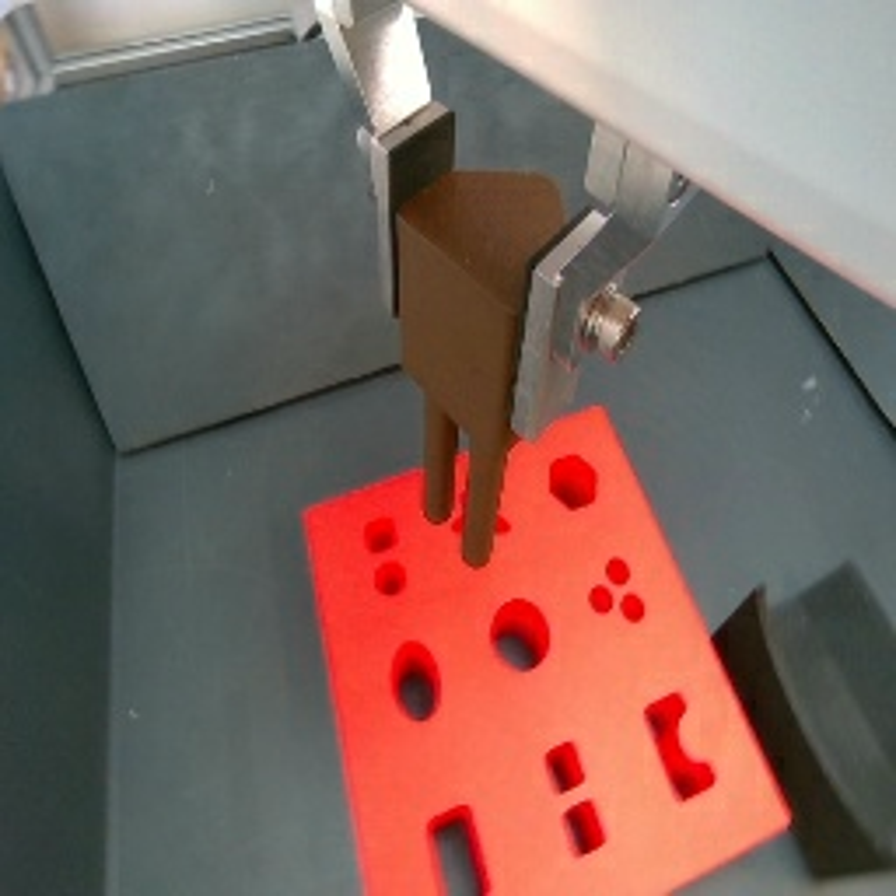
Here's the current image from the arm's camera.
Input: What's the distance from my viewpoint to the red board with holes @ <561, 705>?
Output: about 32.3 centimeters
